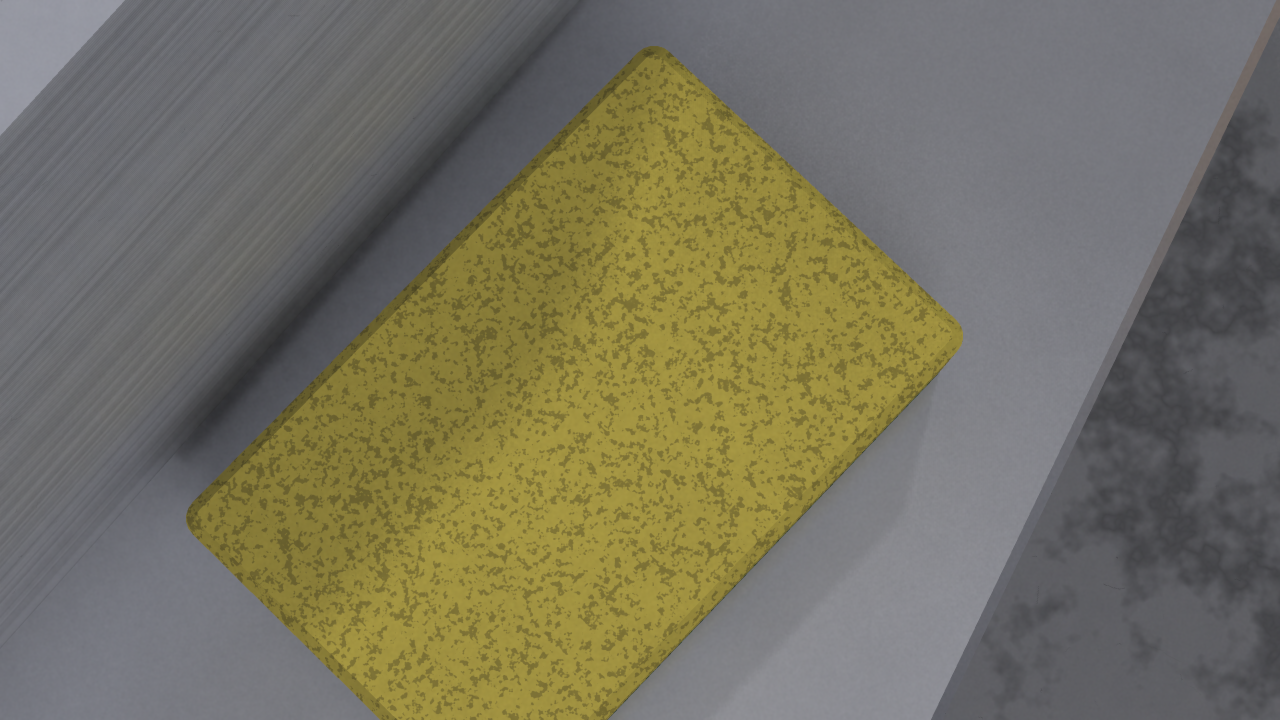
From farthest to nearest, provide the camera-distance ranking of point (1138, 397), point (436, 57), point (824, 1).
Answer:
point (1138, 397) > point (824, 1) > point (436, 57)

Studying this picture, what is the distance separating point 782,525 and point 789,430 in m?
0.01

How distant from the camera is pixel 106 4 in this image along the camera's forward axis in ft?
0.86

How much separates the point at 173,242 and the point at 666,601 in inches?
3.98

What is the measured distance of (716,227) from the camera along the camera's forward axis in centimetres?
39.8

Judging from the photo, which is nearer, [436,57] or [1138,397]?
[436,57]

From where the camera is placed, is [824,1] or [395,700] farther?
[824,1]

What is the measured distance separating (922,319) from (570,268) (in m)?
0.06

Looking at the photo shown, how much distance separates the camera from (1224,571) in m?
1.07

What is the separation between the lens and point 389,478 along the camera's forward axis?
0.39 meters

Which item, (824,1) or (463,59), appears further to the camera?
(824,1)

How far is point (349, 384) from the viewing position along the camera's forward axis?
395 millimetres

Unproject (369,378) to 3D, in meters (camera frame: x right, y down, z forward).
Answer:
(-0.043, 0.003, 0.395)

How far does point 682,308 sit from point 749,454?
26 mm

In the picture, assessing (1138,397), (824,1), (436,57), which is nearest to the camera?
(436,57)

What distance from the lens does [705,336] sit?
15.58 inches

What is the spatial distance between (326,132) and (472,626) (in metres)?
0.08

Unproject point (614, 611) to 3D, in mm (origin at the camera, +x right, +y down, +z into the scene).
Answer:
(-4, 39, 390)

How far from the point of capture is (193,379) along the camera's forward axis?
0.40 meters

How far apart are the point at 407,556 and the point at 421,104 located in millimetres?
72

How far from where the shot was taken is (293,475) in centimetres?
39.3

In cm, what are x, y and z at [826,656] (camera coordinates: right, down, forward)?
(3.2, 5.0, 42.0)

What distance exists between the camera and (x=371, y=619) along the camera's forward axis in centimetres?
39.0
